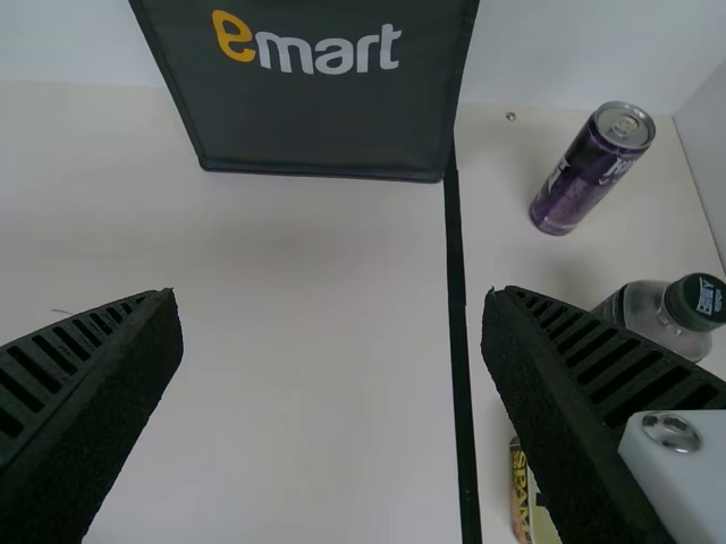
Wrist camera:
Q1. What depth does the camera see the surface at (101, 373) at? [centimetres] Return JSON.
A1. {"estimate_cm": 8.0}

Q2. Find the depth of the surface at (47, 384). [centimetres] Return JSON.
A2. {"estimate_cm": 7.8}

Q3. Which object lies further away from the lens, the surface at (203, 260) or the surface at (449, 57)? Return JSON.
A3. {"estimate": "surface at (203, 260)"}

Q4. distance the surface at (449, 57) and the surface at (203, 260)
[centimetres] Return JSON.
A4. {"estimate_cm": 31.9}

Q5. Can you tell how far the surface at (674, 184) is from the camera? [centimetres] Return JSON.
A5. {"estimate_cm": 55.5}

